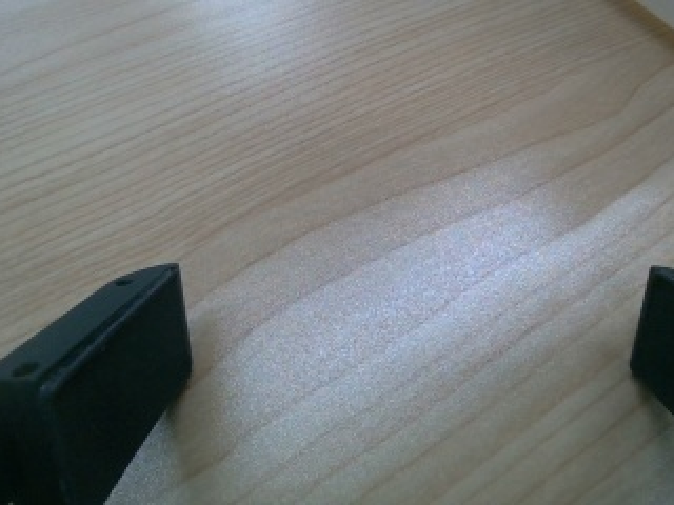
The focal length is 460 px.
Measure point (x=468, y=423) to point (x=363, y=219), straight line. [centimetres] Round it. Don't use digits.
five centimetres
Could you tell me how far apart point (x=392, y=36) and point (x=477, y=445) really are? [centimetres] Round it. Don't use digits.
twelve centimetres
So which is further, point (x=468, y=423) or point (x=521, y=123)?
point (x=521, y=123)
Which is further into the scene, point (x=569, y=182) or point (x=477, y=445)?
point (x=569, y=182)
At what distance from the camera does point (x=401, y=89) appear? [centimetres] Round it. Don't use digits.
thirteen centimetres
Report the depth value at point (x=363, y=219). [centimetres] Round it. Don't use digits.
eleven centimetres
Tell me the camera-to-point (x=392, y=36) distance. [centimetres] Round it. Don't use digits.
fourteen centimetres
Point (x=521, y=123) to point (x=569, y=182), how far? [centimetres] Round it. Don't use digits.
two centimetres
